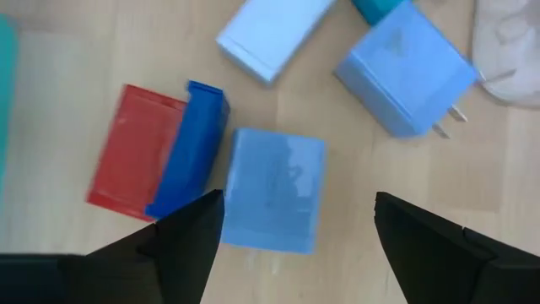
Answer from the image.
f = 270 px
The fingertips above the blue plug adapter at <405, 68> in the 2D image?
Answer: no
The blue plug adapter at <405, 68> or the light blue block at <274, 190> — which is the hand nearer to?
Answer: the light blue block
